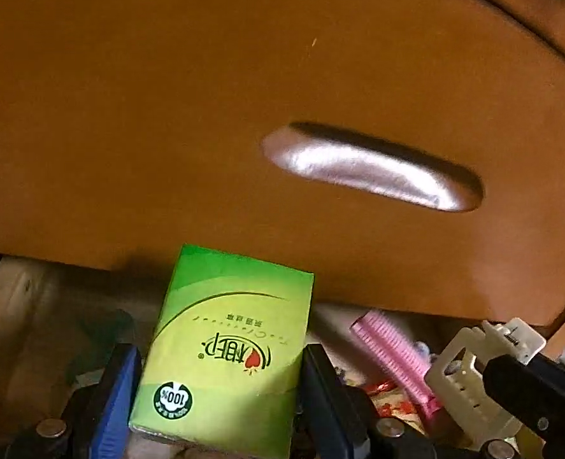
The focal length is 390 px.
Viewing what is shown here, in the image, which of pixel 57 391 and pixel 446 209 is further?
pixel 57 391

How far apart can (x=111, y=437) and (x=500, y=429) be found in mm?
156

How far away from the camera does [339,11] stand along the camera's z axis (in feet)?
0.350

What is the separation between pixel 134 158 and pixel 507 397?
16.7cm

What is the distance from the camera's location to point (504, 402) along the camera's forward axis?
0.125m

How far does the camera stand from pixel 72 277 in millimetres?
261

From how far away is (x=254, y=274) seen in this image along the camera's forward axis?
0.121 m

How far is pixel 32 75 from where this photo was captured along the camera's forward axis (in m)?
0.103

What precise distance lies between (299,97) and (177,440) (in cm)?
11.1

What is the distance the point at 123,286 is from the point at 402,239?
20.3cm

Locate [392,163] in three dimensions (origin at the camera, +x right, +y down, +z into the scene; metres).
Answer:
(0.042, -0.025, 0.144)

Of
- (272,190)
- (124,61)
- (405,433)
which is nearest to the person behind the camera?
(405,433)

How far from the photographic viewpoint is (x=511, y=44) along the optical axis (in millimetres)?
115

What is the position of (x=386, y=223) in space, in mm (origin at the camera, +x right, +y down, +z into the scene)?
(44, -3, 160)

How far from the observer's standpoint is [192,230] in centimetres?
15.2

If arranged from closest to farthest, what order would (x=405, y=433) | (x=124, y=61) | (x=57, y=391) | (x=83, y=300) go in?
(x=405, y=433) → (x=124, y=61) → (x=57, y=391) → (x=83, y=300)

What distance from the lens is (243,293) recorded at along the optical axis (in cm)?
11.6

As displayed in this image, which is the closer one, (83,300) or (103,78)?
(103,78)

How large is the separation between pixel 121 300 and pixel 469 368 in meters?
0.229

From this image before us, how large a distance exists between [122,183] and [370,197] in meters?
0.095

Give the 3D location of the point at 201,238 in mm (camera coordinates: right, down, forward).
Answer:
(-32, 4, 155)

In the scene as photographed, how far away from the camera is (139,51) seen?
10.7 cm

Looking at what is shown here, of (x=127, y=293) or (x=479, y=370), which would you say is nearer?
(x=479, y=370)
